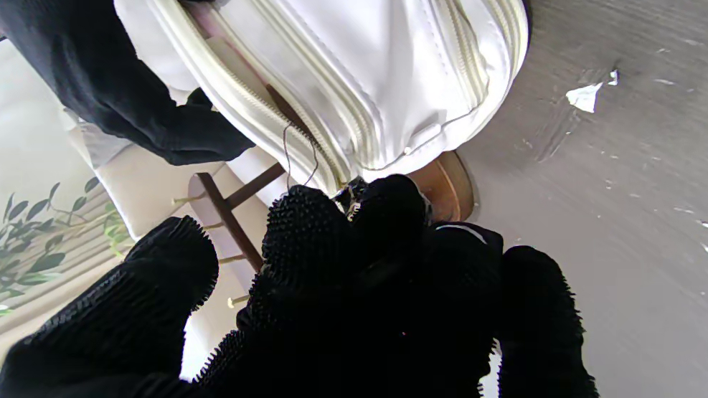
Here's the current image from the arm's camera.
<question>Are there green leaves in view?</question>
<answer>Yes, there are green leaves at the left side.</answer>
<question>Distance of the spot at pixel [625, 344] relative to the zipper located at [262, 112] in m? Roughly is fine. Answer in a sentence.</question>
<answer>That's roughly 0.25 metres.</answer>
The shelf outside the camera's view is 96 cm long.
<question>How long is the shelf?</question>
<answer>96 cm.</answer>
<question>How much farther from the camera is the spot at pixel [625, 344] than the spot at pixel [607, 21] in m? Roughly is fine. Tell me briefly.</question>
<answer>Close to 0.11 metres.</answer>
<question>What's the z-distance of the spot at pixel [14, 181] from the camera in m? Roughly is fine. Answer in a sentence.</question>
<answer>Its depth is about 0.72 metres.</answer>
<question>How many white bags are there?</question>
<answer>There is one white bag.</answer>
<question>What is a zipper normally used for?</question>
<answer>It is used to open and close things such as bags and clothing.</answer>
